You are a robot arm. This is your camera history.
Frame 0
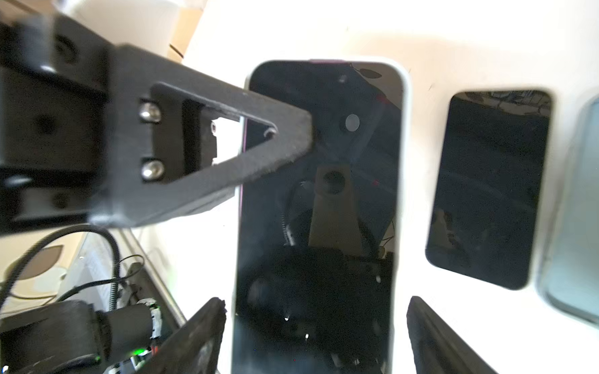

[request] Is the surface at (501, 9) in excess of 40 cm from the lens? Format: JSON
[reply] {"value": false}
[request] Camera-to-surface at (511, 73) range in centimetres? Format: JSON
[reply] {"value_cm": 17.6}
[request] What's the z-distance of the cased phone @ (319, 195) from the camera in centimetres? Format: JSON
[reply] {"value_cm": 9.8}
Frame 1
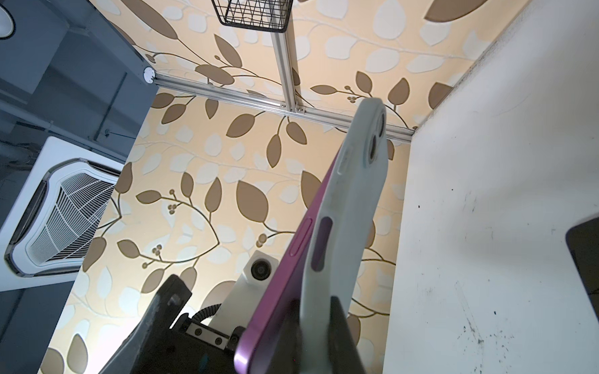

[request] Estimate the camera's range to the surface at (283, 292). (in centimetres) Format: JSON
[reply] {"value_cm": 9.0}
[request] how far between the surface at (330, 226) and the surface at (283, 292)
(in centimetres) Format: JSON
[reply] {"value_cm": 3.0}
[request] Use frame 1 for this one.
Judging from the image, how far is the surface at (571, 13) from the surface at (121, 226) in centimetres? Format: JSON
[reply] {"value_cm": 109.6}
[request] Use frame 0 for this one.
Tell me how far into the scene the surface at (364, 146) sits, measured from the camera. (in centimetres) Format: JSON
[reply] {"value_cm": 9.3}
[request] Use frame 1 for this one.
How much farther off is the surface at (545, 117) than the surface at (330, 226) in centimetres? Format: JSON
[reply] {"value_cm": 15.0}
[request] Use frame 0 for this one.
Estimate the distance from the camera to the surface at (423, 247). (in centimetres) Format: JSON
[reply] {"value_cm": 19.4}
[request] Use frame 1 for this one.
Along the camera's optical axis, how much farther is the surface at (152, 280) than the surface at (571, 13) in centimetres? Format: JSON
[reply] {"value_cm": 51.0}
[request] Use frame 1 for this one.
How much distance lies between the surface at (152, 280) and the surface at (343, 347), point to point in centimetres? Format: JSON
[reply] {"value_cm": 85.0}
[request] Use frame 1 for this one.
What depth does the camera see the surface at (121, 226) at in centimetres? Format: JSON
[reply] {"value_cm": 78.8}
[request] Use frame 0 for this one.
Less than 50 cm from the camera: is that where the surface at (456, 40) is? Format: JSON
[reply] {"value": true}
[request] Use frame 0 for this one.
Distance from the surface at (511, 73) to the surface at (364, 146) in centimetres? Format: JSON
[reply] {"value_cm": 18.7}
